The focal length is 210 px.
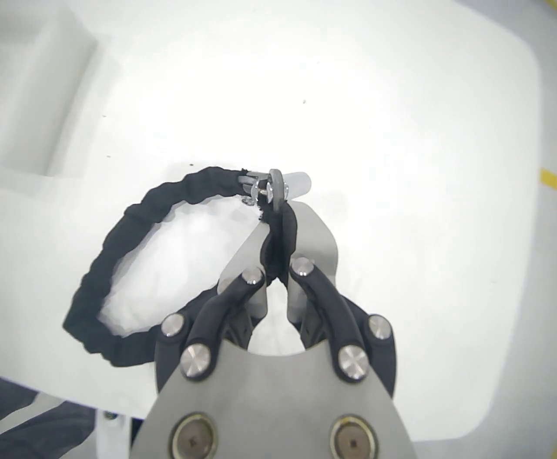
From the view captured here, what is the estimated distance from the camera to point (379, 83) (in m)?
0.234

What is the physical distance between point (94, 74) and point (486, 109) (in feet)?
1.542

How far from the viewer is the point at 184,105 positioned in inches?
8.29

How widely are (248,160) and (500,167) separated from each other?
32.3 cm

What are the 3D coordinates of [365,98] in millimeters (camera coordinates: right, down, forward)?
(100, -142, 232)

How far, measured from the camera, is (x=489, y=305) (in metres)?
0.249

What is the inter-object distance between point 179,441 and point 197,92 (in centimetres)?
25.8

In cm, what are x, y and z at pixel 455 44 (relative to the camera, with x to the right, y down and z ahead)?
(23.5, -23.5, 24.7)

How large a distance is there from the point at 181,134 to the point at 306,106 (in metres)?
0.136

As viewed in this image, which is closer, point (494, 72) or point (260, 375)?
point (260, 375)

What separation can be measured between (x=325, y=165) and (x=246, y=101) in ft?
0.357

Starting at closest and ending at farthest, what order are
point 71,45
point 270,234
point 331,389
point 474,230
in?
point 331,389
point 270,234
point 71,45
point 474,230

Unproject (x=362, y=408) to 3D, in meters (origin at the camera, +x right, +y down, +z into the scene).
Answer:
(0.021, 0.046, 0.048)

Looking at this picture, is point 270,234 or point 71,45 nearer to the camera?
point 270,234

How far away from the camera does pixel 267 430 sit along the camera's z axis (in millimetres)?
44

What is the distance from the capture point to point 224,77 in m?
0.215

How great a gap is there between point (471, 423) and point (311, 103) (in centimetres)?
46.6

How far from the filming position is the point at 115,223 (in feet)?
0.668

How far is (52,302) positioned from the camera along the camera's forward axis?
0.196 metres

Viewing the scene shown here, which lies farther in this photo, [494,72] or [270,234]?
[494,72]

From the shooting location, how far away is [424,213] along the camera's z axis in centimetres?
24.0

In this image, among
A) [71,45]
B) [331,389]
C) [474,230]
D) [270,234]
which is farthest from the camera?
[474,230]

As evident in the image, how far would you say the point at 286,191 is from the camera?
0.420 ft
